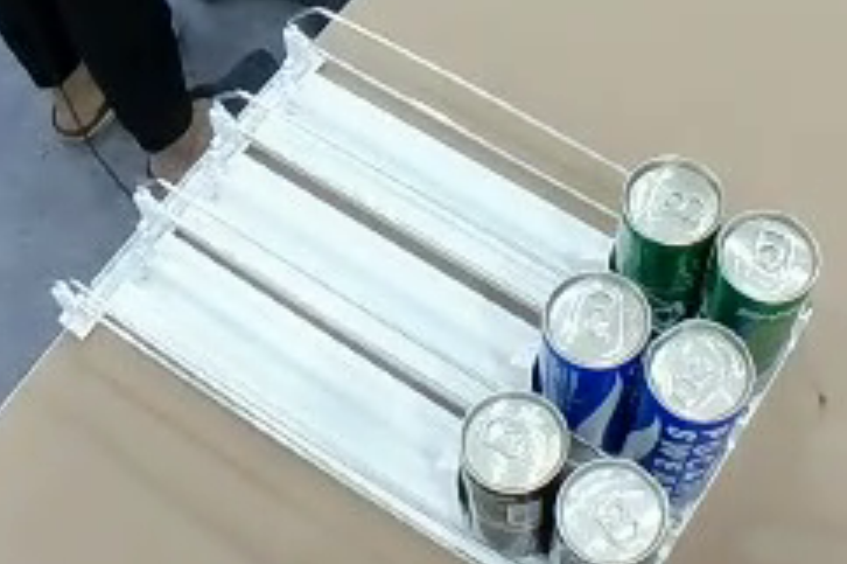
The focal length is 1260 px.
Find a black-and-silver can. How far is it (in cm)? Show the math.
Position in the image: (516, 450)
Edge pixels: (460, 474), (561, 474)
Size in the image = 561 - 460 = 101 px
Actual size ≈ 4.7 cm
Distance from the camera = focal length · actual size / size in the image = 1260 · 4.7 / 101 = 58.6 cm
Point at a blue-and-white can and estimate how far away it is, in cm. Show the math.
Position in the image: (694, 401)
Edge pixels: (641, 385), (731, 432)
Size in the image = √((731 - 641)² + (432 - 385)²) = 102 px
Actual size ≈ 4.8 cm
Distance from the camera = focal length · actual size / size in the image = 1260 · 4.8 / 102 = 59.3 cm
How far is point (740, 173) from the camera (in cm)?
79.6
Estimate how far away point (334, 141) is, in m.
0.79
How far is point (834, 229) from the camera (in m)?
0.78
